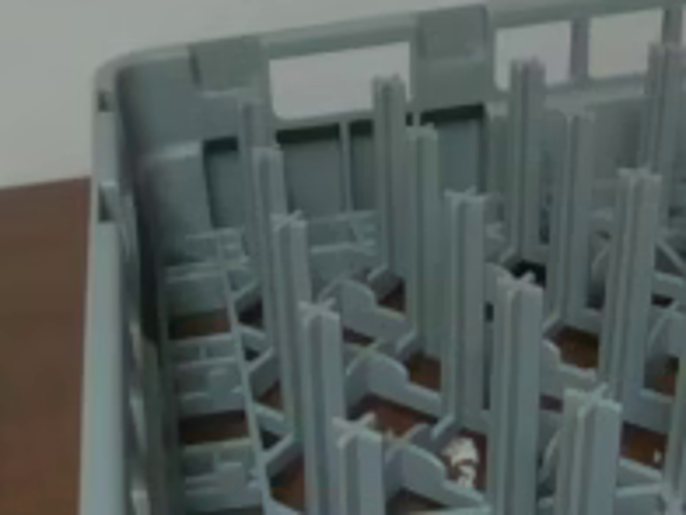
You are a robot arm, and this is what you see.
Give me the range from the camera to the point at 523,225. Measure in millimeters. about 494 millimetres
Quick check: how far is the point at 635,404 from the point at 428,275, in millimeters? about 102 millimetres
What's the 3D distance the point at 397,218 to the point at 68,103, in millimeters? about 199 millimetres
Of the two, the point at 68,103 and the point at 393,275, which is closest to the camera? the point at 393,275
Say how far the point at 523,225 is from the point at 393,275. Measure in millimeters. about 58 millimetres
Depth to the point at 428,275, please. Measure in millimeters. about 459 millimetres
